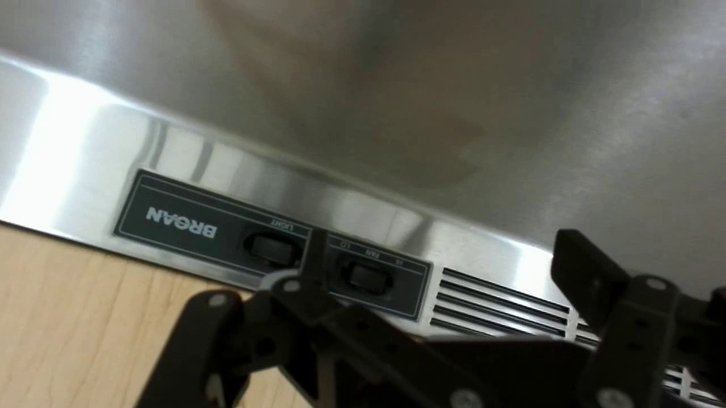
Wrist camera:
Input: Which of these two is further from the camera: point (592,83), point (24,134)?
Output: Point (24,134)
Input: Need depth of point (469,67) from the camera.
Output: ~0.132 metres
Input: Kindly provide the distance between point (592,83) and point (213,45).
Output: ~0.126 metres
